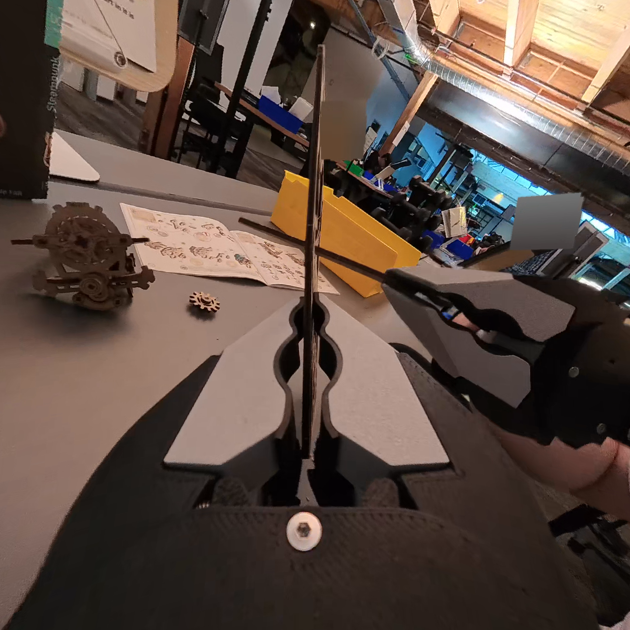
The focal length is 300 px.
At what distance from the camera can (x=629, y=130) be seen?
4.41m

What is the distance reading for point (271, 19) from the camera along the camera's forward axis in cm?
473.2

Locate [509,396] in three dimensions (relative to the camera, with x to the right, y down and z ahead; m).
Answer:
(0.107, 0.046, 0.165)

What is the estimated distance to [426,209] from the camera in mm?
1137

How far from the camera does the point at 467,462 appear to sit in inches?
2.51

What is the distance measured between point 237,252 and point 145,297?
170 millimetres

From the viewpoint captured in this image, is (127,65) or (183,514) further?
(127,65)

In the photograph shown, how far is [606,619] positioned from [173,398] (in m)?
2.06

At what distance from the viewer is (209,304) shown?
11.44 inches

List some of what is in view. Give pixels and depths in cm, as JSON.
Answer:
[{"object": "bench", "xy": [73, 373], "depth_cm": 18.2}, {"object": "half-built model", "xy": [81, 256], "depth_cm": 20.6}]

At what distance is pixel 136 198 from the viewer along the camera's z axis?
1.327ft

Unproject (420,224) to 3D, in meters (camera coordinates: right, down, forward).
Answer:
(0.408, -0.347, 1.175)

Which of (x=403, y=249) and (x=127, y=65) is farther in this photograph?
(x=403, y=249)

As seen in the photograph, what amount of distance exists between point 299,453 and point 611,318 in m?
0.21

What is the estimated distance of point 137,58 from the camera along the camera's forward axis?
0.33 metres

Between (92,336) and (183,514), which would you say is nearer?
(183,514)

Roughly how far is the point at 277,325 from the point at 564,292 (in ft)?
0.51

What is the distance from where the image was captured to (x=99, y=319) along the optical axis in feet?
0.73
